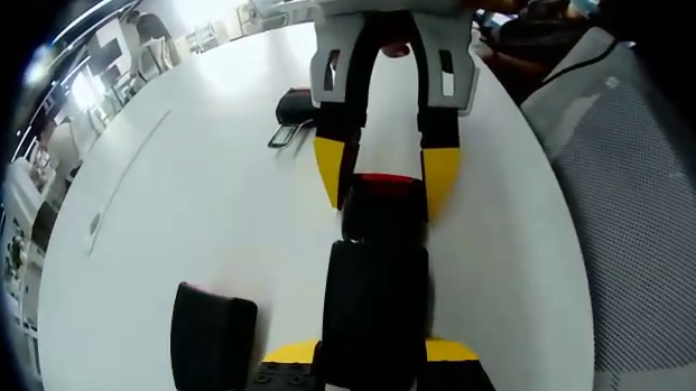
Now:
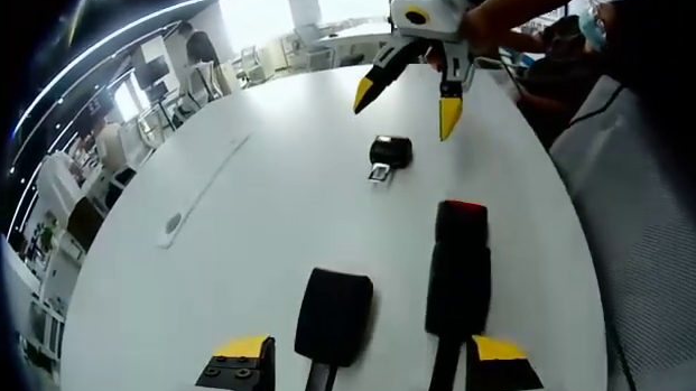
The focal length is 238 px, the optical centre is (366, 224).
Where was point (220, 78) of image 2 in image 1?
[172, 54]
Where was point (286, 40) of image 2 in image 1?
[242, 10]
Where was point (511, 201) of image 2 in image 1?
[473, 167]
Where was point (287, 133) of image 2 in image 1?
[202, 102]
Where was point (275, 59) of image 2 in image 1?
[230, 30]
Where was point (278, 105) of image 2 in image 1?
[205, 73]
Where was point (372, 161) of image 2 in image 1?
[281, 122]
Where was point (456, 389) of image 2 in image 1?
out of view
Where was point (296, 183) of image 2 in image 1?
[195, 161]
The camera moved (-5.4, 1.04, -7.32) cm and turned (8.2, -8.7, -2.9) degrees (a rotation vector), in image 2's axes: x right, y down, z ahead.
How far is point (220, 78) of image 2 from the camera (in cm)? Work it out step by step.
In image 1: (172, 54)
Lens distortion: too large to triangulate
Depth by eye ≈ 230.0 cm
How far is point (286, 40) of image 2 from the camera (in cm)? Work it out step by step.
In image 1: (242, 10)
Lens distortion: too large to triangulate
Depth by eye ≈ 291.6 cm
